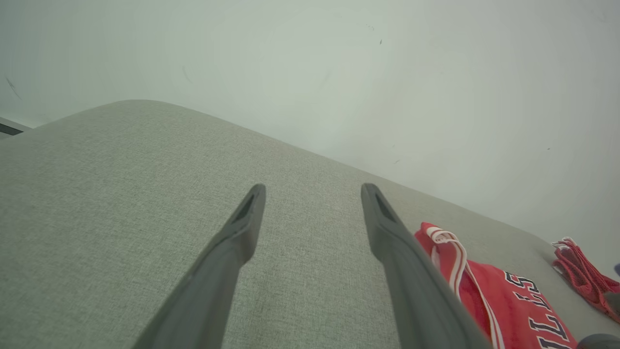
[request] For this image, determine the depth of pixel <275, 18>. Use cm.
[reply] ~49 cm
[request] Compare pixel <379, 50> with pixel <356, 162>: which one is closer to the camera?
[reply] pixel <379, 50>
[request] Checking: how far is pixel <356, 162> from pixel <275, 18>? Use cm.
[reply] ~39 cm
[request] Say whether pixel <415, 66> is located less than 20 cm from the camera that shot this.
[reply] no
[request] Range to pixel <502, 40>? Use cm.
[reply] ~50 cm
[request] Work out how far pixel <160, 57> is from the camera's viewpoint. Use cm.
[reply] ~52 cm
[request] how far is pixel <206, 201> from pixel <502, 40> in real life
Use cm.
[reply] ~68 cm
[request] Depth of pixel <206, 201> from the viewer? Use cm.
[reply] ~25 cm
